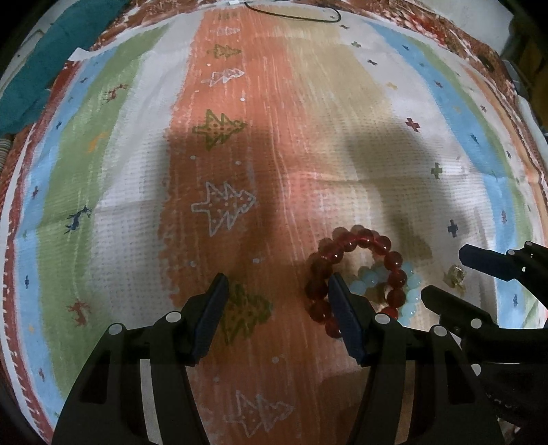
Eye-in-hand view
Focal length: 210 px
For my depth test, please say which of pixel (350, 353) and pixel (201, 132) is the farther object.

Pixel (201, 132).

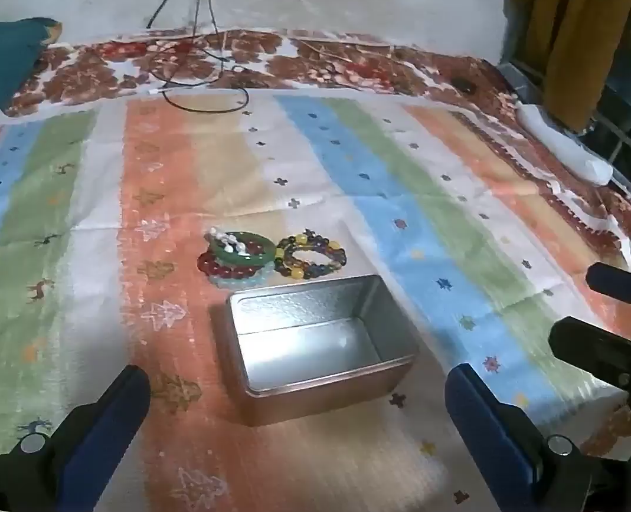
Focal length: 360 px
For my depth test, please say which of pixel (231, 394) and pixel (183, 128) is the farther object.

Pixel (183, 128).

